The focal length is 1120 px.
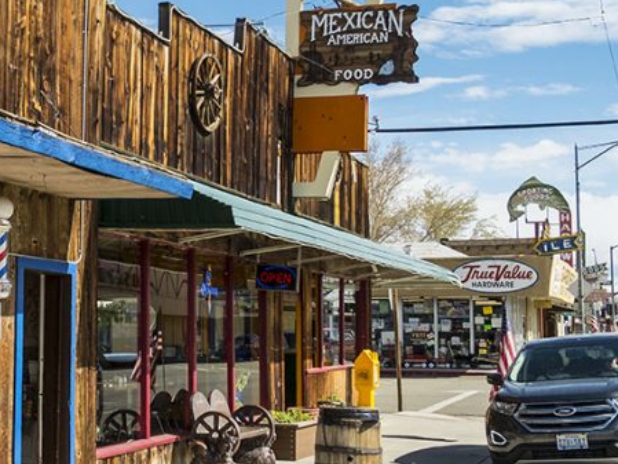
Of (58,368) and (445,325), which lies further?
(445,325)

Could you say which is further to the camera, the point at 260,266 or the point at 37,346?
the point at 260,266

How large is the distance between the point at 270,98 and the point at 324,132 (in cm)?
125

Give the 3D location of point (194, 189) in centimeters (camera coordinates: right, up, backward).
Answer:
(-112, 42, -1093)

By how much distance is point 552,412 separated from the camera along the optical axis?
12638mm

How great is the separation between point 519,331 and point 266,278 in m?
32.1

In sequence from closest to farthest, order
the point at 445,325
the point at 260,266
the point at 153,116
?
the point at 153,116
the point at 260,266
the point at 445,325

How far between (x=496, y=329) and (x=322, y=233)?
29798 millimetres

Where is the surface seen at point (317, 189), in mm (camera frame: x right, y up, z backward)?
(113, 656, -17293)

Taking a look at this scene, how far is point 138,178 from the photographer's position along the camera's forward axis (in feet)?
30.6

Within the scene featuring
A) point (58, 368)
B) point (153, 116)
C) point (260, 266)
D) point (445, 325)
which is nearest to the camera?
point (58, 368)

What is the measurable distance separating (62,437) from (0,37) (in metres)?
3.76

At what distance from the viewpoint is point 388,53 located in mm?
16874

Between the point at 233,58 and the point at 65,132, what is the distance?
4.88 m

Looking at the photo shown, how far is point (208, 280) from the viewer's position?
14.0 metres

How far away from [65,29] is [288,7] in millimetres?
7702

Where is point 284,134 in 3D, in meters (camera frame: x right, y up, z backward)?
(-0.39, 1.48, -16.99)

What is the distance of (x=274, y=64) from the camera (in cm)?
1657

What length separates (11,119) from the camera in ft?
24.7

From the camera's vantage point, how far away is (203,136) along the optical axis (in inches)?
548

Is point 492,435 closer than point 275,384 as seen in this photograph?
Yes

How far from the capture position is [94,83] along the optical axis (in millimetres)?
11150

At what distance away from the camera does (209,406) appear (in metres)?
13.4
